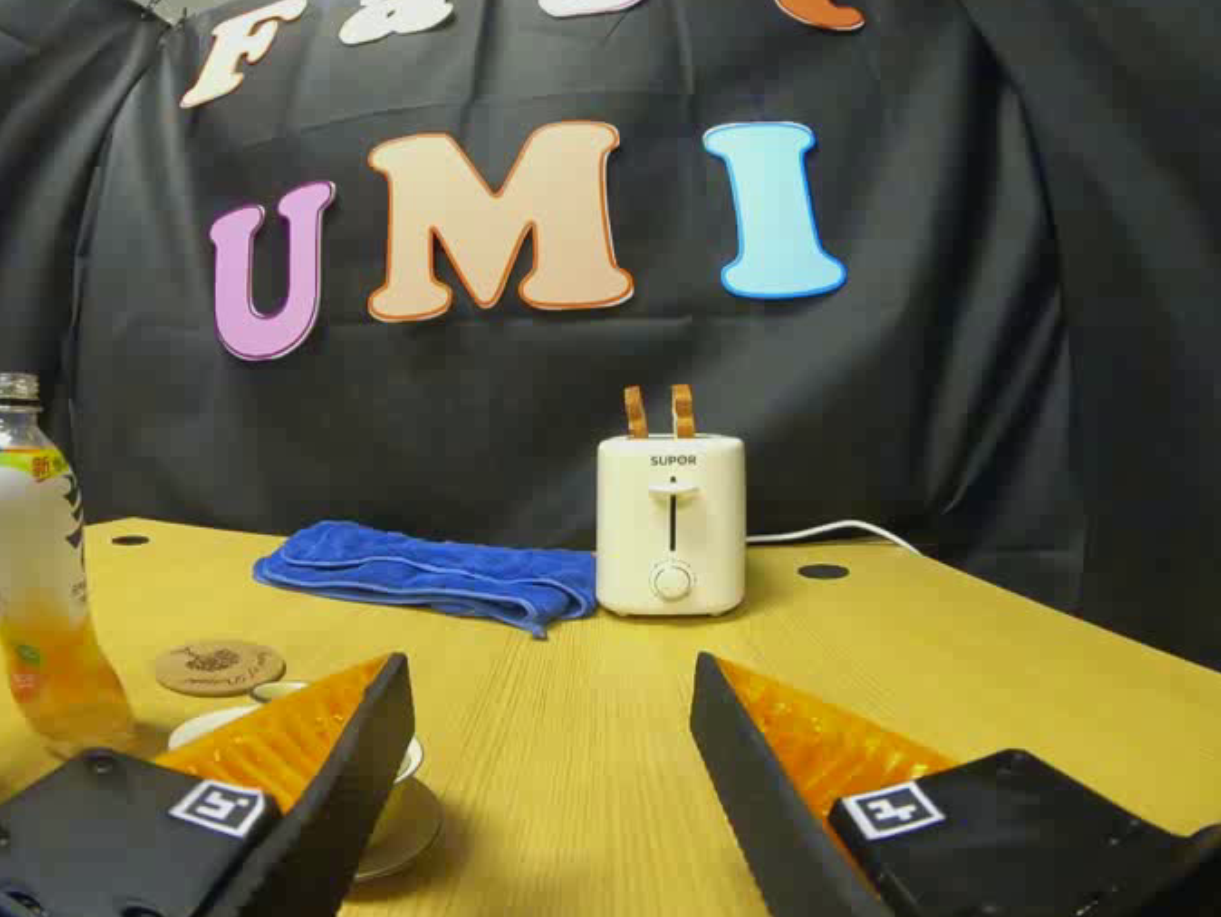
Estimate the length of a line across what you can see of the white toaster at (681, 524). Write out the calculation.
Real size ~ 11.9 cm
Edge pixels: (596, 524), (743, 524)
Apparent size = 743 - 596 = 147 px
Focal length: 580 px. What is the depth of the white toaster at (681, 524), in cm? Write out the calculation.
Depth = focal length * real size / apparent size = 580 * 11.9 / 147 = 47.0 cm
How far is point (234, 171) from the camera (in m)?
0.89
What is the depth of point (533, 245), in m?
0.79
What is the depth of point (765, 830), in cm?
7.5
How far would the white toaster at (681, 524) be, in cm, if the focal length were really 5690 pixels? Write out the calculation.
Depth = focal length * real size / apparent size = 5690 * 11.9 / 147 = 460.6 cm
